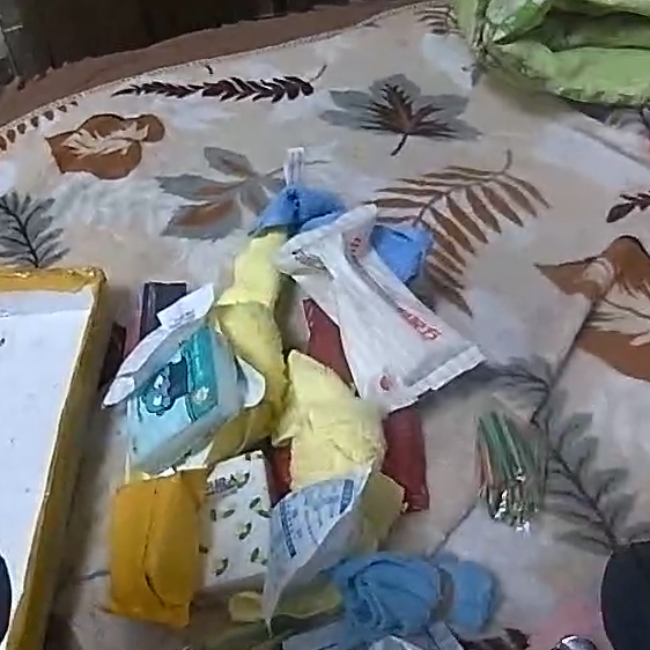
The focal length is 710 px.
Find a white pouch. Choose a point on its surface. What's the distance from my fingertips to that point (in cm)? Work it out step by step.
Where the fingertips would meet: pixel (313, 533), depth ≈ 12.9 cm
White pouch: pixel (401, 353), depth ≈ 38.0 cm
Forward = object depth − fingertip depth = 38.0 − 12.9 = 25.1 cm
Right of the fingertips ≈ 4.9 cm
Down from the fingertips ≈ -2.8 cm
Straight-line distance = √(forward² + right² + down²) = √(25.1² + 4.9² + (-2.8)²) = 25.7 cm
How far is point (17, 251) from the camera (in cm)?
54.4
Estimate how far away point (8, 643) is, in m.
0.293
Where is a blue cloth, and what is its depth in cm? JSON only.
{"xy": [298, 206], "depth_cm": 49.0}
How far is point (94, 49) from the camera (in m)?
1.162
